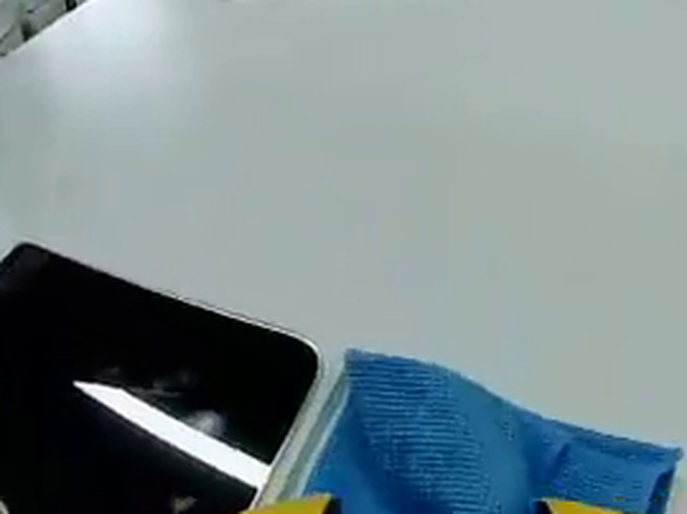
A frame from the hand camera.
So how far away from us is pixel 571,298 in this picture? It's roughly 175 mm from the lens.
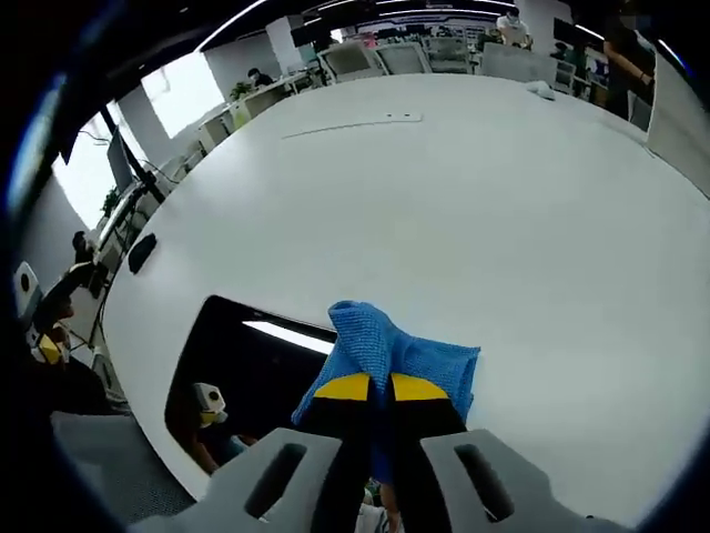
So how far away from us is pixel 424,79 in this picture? It's roughly 559 mm from the lens.
